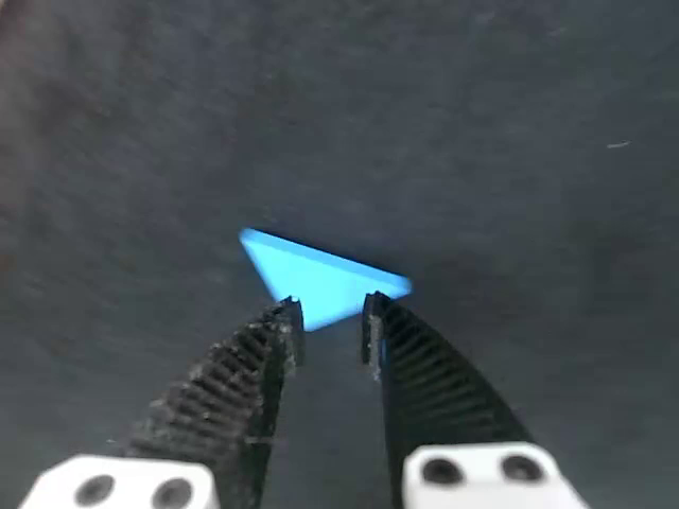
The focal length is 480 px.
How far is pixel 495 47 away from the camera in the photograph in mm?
122

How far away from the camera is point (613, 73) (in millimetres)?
125

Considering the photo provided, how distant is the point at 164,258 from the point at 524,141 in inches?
4.28

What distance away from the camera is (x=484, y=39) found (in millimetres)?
121

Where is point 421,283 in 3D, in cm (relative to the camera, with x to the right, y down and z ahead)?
(2.8, 1.1, 15.1)

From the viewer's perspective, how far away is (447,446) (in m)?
0.081

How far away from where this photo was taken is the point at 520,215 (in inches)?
5.57

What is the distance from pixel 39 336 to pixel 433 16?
15.2 centimetres

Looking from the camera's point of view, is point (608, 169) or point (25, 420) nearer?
point (608, 169)

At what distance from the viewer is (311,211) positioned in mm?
140

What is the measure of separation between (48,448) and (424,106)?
17.7 cm

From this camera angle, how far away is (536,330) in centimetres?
15.9

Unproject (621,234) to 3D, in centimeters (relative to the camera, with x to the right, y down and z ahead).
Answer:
(8.6, -0.4, 14.5)

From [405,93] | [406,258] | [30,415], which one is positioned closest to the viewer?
[405,93]

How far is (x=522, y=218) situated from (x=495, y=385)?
0.205 ft

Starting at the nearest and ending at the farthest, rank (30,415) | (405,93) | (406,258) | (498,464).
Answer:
(498,464) < (405,93) < (406,258) < (30,415)

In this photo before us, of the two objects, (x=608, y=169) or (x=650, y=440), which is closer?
(x=608, y=169)

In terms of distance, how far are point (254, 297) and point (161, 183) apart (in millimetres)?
44

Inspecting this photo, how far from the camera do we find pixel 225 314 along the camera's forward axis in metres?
0.154

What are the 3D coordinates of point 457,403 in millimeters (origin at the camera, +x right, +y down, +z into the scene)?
(24, 30, 92)

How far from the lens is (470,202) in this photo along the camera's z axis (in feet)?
0.458

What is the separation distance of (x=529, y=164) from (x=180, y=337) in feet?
0.392

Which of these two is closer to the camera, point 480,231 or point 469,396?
point 469,396
